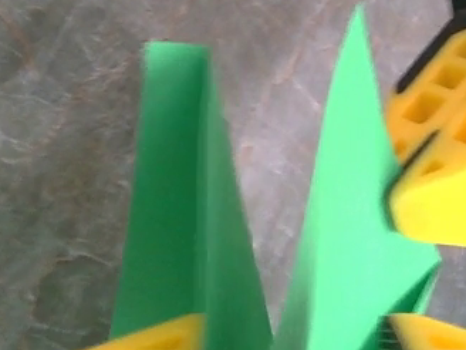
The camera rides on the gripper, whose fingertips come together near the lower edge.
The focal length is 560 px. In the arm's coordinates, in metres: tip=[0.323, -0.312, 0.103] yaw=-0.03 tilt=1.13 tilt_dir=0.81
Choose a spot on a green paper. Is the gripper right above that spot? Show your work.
Green paper: pixel (347, 218)
Going straight down, the gripper lands at: (28, 323)
Gap right in the image ≈ 0.017 m
Gap up in the image ≈ 0.022 m
Image right, in the arm's axes = (cos(yaw), sin(yaw)) = (cos(-0.03), sin(-0.03)) = (1.000, -0.030)
Image up, in the arm's axes = (-sin(yaw), cos(yaw)) = (0.030, 1.000)
Move = gap right × image right + gap up × image up = 0.017 × (1.000, -0.030) + 0.022 × (0.030, 1.000) = (0.018, 0.021) m
Target = tip + move = (0.323, -0.312) + (0.018, 0.021) = (0.341, -0.291) m
Distance to move = √(0.018² + 0.021²) = 0.028 m
Lined up (within 0.02 m)? 0.028 ≥ 0.02, so no
